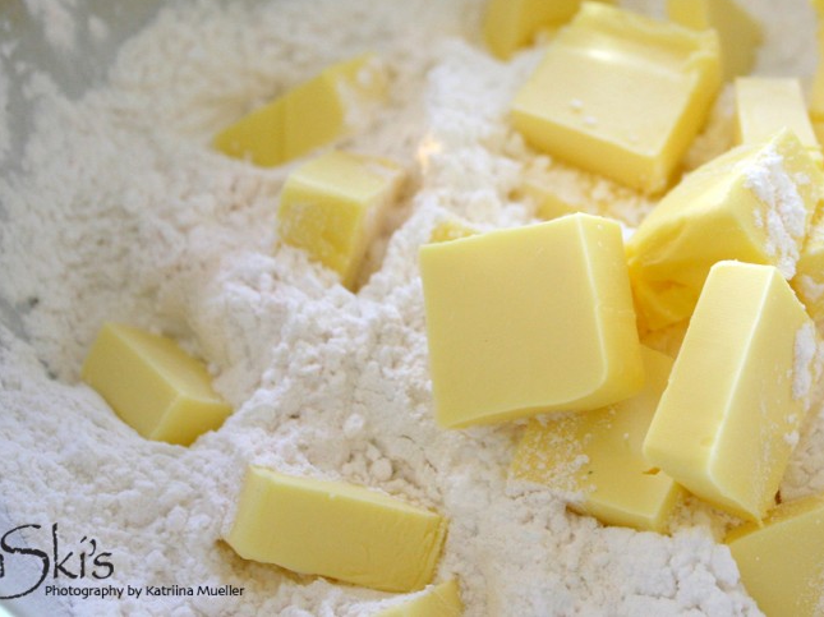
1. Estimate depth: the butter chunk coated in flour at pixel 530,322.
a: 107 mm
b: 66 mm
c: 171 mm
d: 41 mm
c
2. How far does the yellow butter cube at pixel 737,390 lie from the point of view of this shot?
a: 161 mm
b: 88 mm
a
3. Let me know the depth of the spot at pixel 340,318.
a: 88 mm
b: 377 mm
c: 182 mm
c
